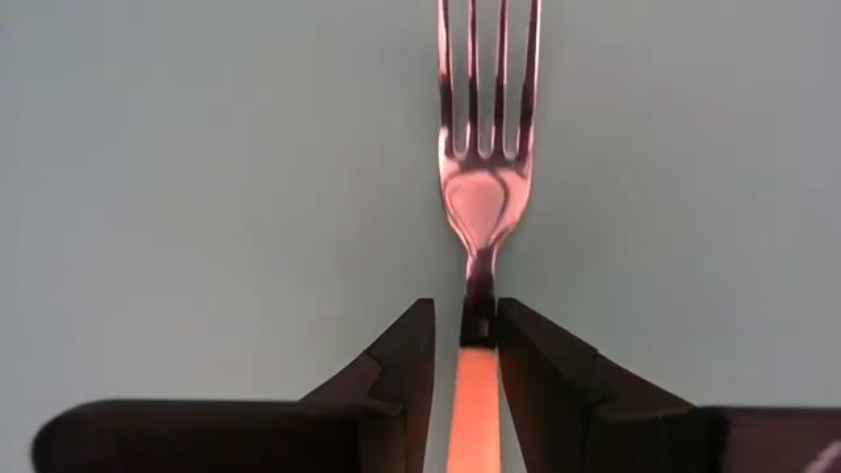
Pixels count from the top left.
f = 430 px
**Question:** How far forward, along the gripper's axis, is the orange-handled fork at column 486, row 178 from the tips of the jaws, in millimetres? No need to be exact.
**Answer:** 10

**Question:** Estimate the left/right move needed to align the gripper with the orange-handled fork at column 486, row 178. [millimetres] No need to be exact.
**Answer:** right by 6

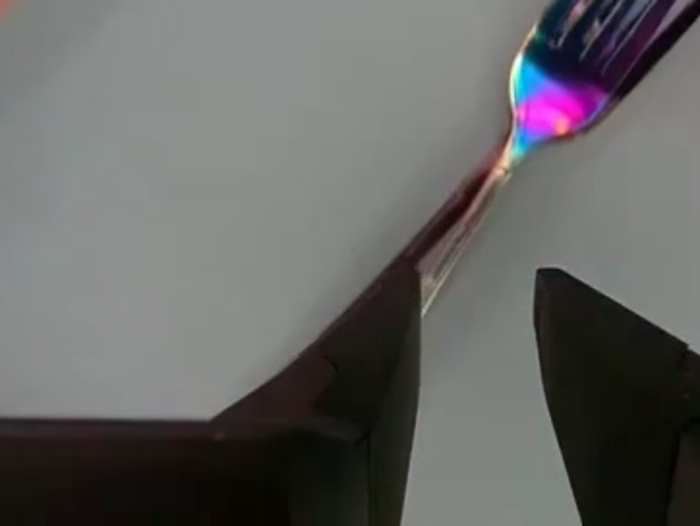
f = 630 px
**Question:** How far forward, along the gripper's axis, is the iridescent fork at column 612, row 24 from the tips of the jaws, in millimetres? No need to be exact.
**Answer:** 61

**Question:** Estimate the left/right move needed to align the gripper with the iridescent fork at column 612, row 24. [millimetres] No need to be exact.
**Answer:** right by 37

